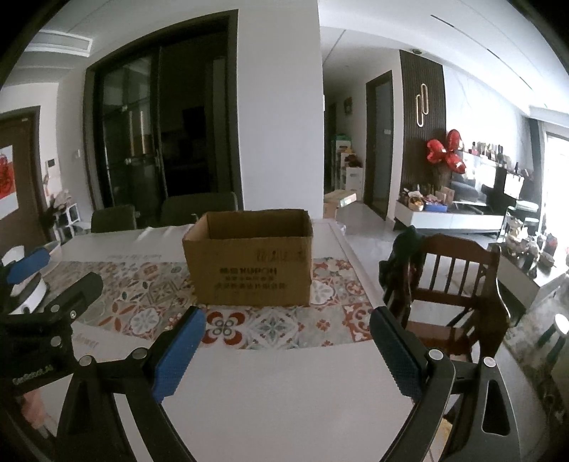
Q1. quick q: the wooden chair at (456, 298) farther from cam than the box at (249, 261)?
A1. Yes.

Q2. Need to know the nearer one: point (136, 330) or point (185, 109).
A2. Point (136, 330).

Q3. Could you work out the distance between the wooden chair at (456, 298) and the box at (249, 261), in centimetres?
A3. About 64 centimeters.

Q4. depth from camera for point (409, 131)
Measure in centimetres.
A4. About 199 centimeters.

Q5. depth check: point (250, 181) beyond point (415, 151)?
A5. No.

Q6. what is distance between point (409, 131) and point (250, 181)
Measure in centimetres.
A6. About 193 centimeters.

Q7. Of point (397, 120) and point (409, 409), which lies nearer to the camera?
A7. Point (409, 409).

